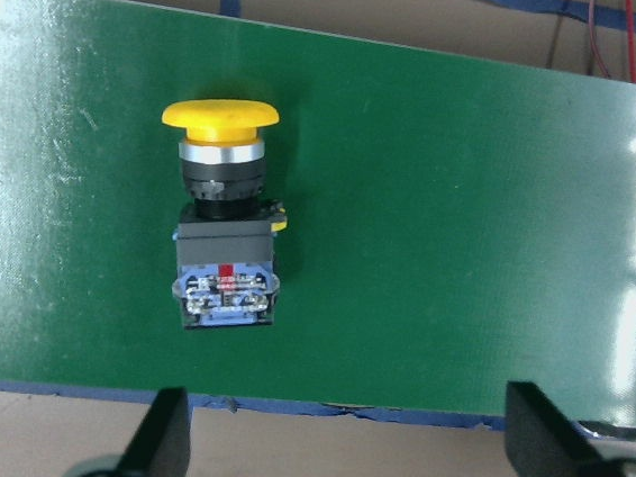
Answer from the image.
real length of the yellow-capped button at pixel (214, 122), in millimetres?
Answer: approximately 40 mm
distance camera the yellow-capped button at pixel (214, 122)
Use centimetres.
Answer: approximately 16.9 cm
